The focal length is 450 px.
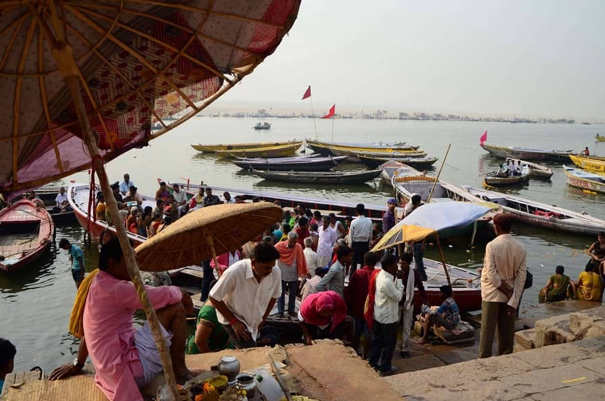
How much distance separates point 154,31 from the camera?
8.92 feet

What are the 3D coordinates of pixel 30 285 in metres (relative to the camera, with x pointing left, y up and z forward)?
(6.52, -2.03, 10.71)

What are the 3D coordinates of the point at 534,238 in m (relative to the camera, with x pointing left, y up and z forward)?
(-8.08, -1.32, 15.91)

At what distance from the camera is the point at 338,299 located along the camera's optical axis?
5096 mm

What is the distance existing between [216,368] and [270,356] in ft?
1.57

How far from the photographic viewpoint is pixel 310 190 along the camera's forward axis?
25.9 m

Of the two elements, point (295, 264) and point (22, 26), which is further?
point (295, 264)

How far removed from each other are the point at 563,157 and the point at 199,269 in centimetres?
4114

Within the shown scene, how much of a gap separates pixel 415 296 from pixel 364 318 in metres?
2.41

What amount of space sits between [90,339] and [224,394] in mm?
986

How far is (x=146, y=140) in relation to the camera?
10.7 ft

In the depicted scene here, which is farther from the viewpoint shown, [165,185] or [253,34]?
[165,185]

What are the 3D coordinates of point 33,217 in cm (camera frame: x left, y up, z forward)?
(804, -52, 1335)

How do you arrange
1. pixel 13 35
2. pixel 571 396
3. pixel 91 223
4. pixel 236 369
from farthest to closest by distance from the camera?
pixel 91 223
pixel 571 396
pixel 236 369
pixel 13 35

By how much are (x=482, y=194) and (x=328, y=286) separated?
578 inches

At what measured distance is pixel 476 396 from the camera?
411cm

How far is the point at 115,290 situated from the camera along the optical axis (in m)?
2.70

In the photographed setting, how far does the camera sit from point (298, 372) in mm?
3309

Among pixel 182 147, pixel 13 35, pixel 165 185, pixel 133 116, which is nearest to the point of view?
pixel 13 35

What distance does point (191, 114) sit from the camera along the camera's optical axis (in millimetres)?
3121

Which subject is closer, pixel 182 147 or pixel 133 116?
pixel 133 116

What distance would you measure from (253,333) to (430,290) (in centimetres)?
511

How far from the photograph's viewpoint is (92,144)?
234cm
